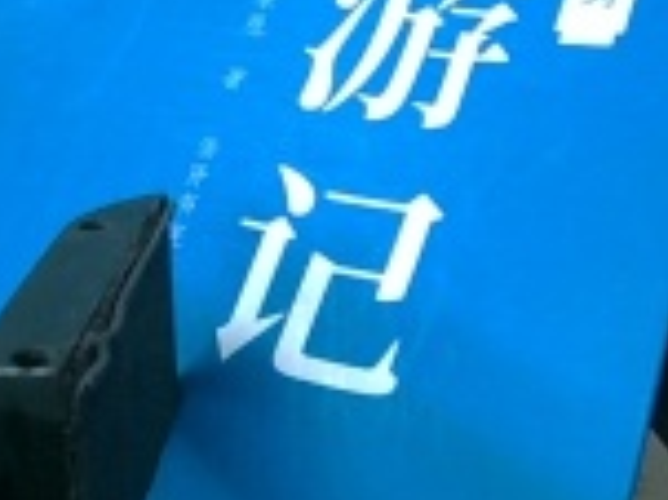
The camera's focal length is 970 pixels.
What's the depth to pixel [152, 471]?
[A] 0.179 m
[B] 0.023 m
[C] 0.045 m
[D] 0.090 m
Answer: [D]
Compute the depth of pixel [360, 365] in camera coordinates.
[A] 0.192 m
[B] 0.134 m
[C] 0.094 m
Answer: [C]
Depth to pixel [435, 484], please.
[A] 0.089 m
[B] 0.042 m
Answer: [A]
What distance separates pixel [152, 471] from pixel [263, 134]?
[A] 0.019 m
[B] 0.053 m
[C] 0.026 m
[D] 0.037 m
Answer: [D]
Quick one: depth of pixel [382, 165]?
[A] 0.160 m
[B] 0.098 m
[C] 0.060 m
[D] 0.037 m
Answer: [B]
